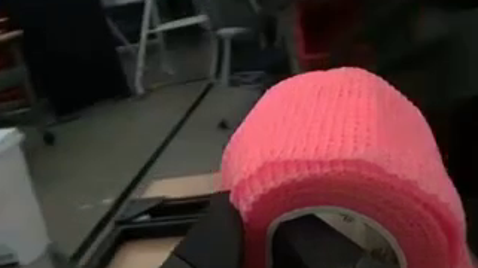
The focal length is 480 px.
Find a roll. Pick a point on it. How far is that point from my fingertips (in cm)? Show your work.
Where the fingertips would meet: at (257, 216), depth ≈ 11.0 cm
Roll: at (331, 155), depth ≈ 9.0 cm
Forward = object depth - fingertip depth = 9.0 - 11.0 = -2.0 cm
Right of the fingertips ≈ 1.2 cm
Down from the fingertips ≈ -1.5 cm
Straight-line distance = √(forward² + right² + down²) = √((-2.0)² + 1.2² + (-1.5)²) = 2.8 cm
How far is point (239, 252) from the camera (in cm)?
7.6
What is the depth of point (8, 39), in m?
3.886
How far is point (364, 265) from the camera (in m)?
0.070
